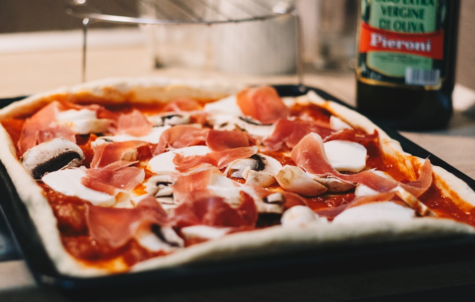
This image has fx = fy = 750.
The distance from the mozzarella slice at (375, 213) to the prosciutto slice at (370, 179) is 67 mm.
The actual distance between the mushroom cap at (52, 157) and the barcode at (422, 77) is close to 345 mm.
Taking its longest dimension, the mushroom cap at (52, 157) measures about 47 mm.
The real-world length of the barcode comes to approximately 32 mm.
